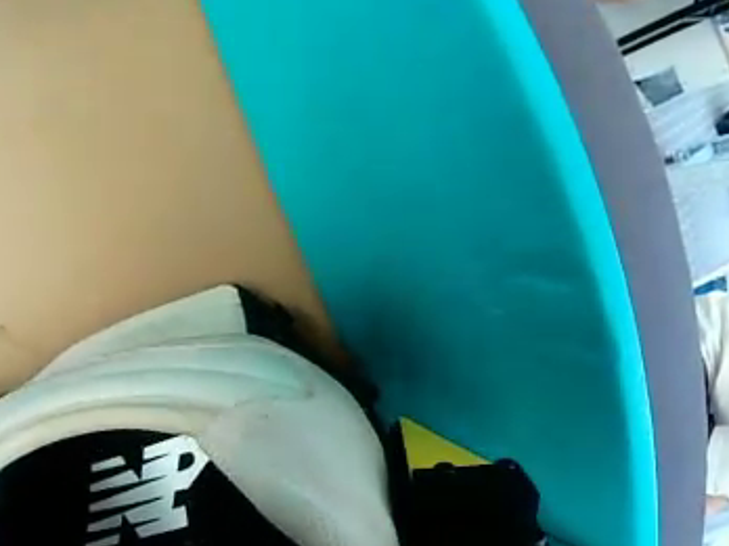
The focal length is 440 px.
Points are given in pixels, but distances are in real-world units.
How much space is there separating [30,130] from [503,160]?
0.573ft

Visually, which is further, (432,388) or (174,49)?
(174,49)

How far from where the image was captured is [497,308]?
3.40 inches

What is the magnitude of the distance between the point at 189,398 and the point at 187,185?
0.111m

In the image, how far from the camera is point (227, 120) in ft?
0.548

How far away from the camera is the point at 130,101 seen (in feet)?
0.494

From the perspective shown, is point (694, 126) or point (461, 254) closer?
point (461, 254)

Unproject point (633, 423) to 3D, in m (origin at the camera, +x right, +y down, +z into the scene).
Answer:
(0.048, 0.028, 0.066)

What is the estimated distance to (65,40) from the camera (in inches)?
5.37

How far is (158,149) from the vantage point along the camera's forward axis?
15.6cm

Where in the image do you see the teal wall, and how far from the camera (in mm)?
(378, 59), 82 mm

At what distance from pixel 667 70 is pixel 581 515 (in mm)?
2010

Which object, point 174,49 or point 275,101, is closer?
point 275,101

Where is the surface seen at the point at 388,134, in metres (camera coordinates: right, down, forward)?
(0.005, -0.030, 0.092)

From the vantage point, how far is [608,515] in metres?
0.077

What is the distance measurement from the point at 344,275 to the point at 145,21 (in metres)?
0.139

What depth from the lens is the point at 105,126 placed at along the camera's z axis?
0.147m

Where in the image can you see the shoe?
(168,434)

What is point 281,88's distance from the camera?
12.7cm
